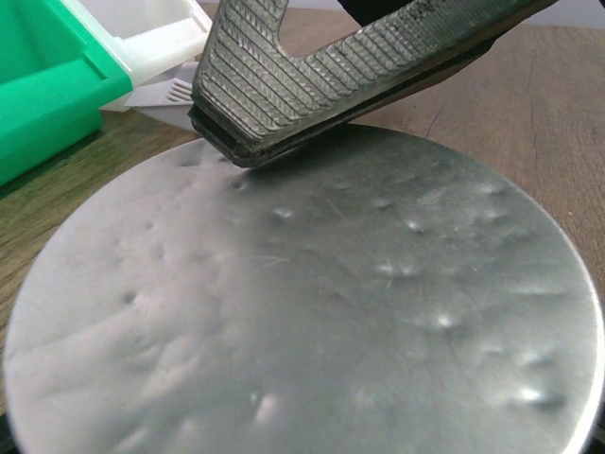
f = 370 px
What's the camera's distance to point column 278, row 133 in inches? Number only.
2.4

Which object has the greater depth, point column 59, row 200 or point column 37, row 36?
point column 37, row 36

Need depth of point column 43, row 170 from the camera. I need it in inches. Number only.
7.8

Can you tell how far point column 87, row 82 is from the camera in inches? Number only.
8.2

Give me the direct distance from point column 59, row 200 to point column 37, row 36. I need it in inches. Number only.
4.7

What depth does the camera see point column 192, row 213 at in inches? Number only.
2.4

